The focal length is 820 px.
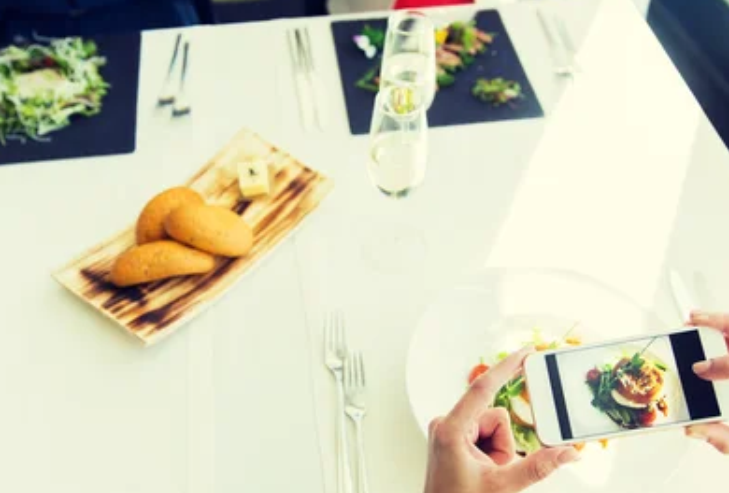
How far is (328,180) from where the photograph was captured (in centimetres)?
110

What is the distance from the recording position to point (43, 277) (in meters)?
1.03

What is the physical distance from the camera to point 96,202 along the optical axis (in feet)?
3.64

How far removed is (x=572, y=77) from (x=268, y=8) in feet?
5.15

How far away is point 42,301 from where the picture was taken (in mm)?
999

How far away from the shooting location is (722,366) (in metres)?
0.76

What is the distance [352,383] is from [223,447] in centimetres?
15

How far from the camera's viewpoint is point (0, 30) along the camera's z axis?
160 centimetres

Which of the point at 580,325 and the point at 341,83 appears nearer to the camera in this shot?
the point at 580,325

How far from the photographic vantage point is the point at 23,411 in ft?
2.93

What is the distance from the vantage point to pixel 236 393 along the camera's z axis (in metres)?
0.91

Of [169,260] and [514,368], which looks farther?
[169,260]

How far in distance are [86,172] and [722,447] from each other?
2.84 ft

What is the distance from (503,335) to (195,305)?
36 centimetres

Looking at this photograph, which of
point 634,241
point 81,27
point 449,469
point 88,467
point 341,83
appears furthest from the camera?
point 81,27

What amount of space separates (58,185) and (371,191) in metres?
0.42

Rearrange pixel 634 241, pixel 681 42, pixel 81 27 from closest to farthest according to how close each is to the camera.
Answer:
pixel 634 241
pixel 81 27
pixel 681 42

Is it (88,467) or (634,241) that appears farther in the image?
(634,241)

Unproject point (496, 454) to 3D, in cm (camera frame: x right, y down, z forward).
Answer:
(13, 20, 78)

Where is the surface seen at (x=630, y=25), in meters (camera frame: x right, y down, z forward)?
(0.45, -0.37, 1.37)

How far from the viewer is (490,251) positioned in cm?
105

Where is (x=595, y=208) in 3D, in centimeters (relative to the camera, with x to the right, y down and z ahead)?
(31, -5, 110)

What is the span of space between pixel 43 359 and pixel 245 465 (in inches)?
10.8
